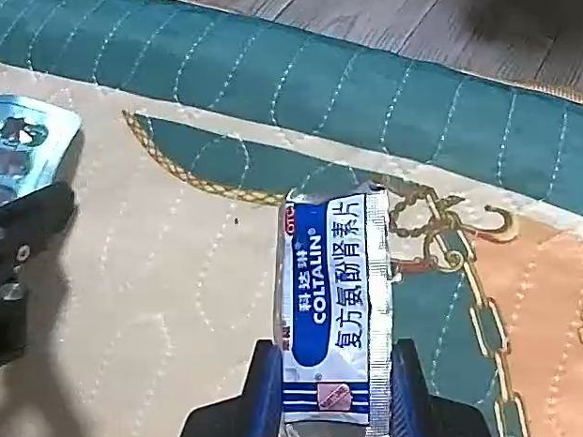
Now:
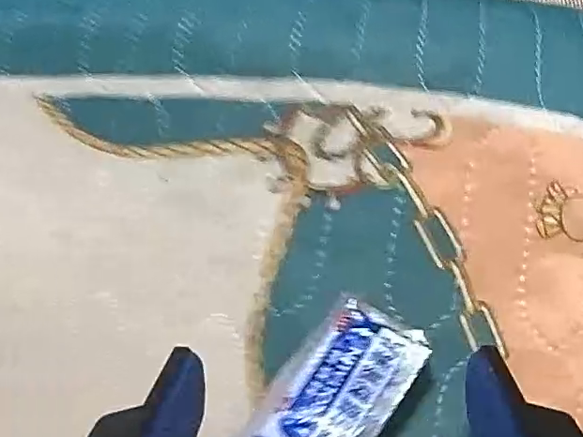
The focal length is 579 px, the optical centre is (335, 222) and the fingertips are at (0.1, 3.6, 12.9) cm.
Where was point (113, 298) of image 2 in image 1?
[167, 323]
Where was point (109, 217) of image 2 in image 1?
[177, 244]
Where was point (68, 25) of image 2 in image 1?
[164, 48]
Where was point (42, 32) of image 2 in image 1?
[138, 48]
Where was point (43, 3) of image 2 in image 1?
[141, 17]
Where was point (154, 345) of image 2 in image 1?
[201, 377]
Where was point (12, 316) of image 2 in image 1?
[64, 323]
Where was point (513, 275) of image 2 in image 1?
[550, 374]
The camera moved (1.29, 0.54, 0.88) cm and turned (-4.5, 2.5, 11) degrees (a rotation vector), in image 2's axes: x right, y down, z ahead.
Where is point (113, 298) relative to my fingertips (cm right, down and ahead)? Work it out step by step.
Match in image 1: (167, 323)
Lens distortion: too large to triangulate
Depth ≈ 16.5 cm
Right of the camera ≈ -6.7 cm
Down from the camera ≈ 2.3 cm
Offset = (right, down, depth) - fingertips = (-6.7, 2.3, 16.5) - (0.1, 3.6, 12.9) = (-6.8, -1.3, 3.6) cm
If I closed now, would that point be between the fingertips? no
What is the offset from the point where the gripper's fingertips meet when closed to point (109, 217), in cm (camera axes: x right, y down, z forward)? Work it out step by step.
Match in image 1: (177, 244)
Lens distortion: too large to triangulate
Depth ≈ 17.2 cm
Right of the camera ≈ -7.1 cm
Down from the camera ≈ -0.2 cm
Offset = (right, down, depth) - fingertips = (-7.1, -0.2, 17.2) - (0.1, 3.6, 12.9) = (-7.2, -3.8, 4.3) cm
If I closed now, would that point be between the fingertips? no
